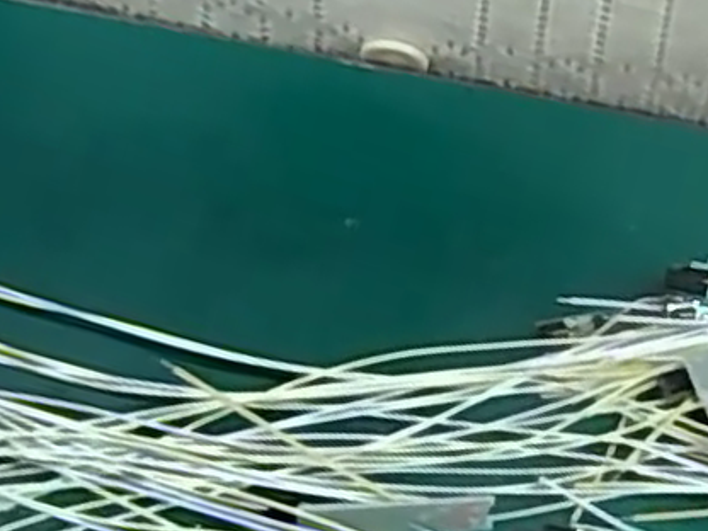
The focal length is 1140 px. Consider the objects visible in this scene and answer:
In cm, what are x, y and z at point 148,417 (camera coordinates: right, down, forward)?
(-3.4, 2.6, 19.5)

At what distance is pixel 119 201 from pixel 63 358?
0.126ft

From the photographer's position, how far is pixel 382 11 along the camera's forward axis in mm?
243

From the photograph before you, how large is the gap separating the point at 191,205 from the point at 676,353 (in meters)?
0.10

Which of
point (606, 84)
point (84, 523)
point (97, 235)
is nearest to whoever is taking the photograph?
point (84, 523)

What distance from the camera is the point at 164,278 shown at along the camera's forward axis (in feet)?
0.71

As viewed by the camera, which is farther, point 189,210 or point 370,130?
point 370,130

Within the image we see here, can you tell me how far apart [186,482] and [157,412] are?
0.01 m

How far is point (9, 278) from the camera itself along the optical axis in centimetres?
21.6

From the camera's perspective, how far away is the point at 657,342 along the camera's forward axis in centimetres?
20.0

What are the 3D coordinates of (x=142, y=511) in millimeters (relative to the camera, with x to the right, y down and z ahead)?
(-35, 41, 190)

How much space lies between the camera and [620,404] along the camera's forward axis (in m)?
0.20

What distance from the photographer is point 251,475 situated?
7.58 inches

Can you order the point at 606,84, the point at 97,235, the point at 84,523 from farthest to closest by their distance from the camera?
the point at 606,84
the point at 97,235
the point at 84,523

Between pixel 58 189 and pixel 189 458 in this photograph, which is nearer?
pixel 189 458

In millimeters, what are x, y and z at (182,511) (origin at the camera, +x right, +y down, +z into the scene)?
(-28, 41, 191)

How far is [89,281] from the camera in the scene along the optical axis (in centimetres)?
21.5

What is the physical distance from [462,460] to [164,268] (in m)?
0.07

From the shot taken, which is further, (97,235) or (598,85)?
(598,85)

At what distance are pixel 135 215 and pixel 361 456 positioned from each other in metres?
0.07

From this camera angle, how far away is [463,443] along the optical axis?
192 mm

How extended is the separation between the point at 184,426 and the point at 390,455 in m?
0.04

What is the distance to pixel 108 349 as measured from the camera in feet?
0.65
